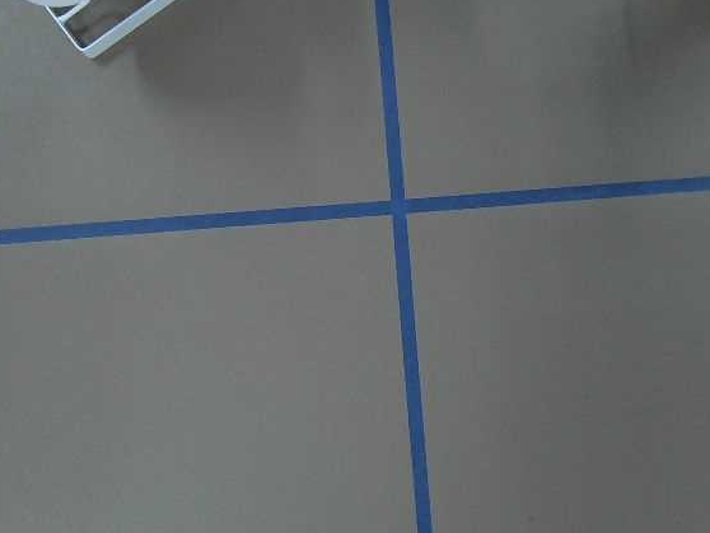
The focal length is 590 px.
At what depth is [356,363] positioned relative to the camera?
15.90 inches

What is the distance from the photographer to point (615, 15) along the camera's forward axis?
41.0 centimetres

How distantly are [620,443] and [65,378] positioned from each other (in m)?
0.38

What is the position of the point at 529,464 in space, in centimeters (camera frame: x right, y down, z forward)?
(11.9, 13.5, 40.2)

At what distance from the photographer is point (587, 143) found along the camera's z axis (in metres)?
0.41

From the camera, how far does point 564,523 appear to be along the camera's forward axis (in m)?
0.40

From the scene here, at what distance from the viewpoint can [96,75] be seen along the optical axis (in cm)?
40.9

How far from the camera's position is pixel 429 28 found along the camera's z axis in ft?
1.34

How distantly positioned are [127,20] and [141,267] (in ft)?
0.55

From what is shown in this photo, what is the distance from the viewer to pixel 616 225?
0.41m

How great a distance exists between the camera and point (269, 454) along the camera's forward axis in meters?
0.40

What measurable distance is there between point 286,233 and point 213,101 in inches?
4.13

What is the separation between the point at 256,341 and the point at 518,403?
7.23 inches

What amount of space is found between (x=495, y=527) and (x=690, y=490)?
13.5cm

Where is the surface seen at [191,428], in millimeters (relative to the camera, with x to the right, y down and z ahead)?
(-111, 110, 403)

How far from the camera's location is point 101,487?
1.320 ft

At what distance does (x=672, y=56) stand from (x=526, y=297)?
0.20 m

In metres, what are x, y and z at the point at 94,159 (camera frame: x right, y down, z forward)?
(-0.179, -0.074, 0.407)
